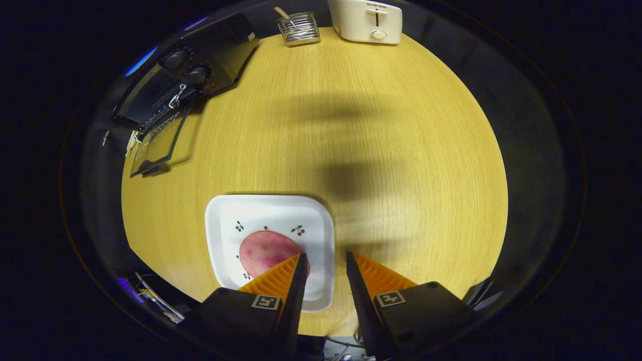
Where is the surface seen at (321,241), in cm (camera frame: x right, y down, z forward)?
(0.0, 7.2, 16.0)

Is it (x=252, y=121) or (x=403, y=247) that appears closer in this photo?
(x=403, y=247)

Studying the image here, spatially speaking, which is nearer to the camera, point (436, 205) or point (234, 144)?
point (436, 205)

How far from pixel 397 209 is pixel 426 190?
0.04m

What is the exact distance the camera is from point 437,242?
146 mm

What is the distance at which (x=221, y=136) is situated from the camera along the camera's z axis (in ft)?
0.66

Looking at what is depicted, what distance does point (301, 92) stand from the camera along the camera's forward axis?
200 mm

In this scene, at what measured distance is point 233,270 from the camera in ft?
0.53

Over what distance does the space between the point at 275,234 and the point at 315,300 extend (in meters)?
0.11

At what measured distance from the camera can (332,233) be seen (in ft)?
0.51

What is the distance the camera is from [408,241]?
15.1 cm

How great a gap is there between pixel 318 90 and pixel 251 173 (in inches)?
6.09

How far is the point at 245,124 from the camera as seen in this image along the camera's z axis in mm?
199

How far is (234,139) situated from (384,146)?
0.19 m

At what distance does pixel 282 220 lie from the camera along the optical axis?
16.8 centimetres

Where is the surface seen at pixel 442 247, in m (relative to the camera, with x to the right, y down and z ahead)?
(0.147, 0.091, 0.144)

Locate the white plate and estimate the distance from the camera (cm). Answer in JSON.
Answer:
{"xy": [321, 221], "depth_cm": 16.3}

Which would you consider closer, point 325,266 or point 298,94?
point 325,266
